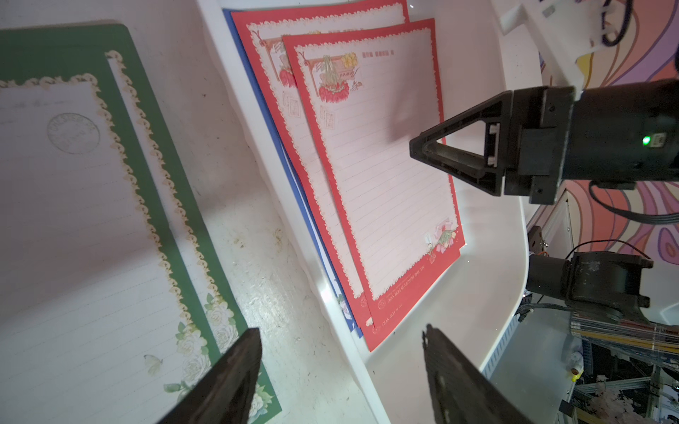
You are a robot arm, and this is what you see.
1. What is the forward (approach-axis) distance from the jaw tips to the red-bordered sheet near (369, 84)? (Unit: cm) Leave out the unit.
18.6
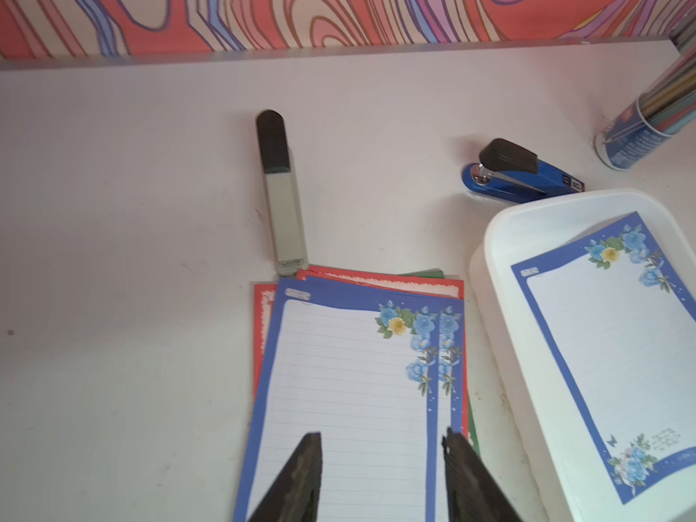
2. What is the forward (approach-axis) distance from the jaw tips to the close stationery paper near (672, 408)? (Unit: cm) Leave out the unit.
18.8
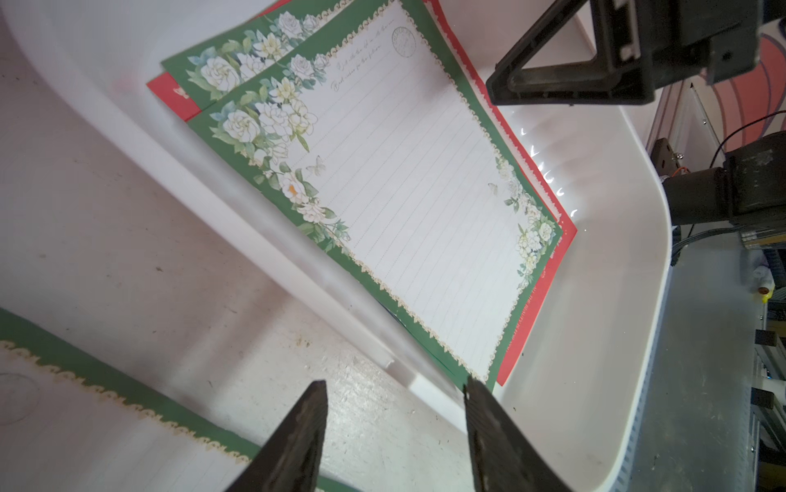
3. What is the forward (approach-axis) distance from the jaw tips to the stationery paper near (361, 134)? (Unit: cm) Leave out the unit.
13.4
